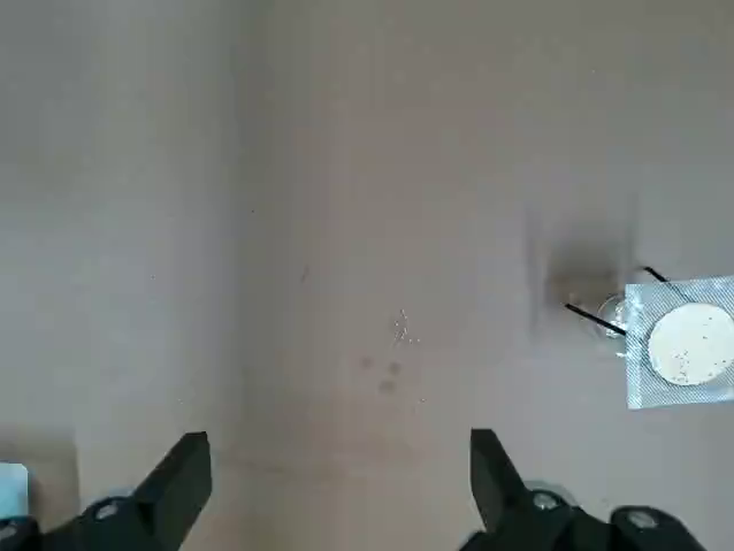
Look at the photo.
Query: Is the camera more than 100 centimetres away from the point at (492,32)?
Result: Nope
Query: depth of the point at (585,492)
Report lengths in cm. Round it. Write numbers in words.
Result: Fifty-eight centimetres
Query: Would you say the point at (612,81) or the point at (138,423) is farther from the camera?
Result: The point at (138,423)
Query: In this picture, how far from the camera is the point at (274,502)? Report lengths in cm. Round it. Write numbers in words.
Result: Sixty-one centimetres
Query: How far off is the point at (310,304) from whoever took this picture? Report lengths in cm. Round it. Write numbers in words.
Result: Fifty-six centimetres
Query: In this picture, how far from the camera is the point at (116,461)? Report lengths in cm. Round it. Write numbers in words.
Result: Sixty-one centimetres
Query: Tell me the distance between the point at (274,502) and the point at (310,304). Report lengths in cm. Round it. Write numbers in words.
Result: Twenty-nine centimetres
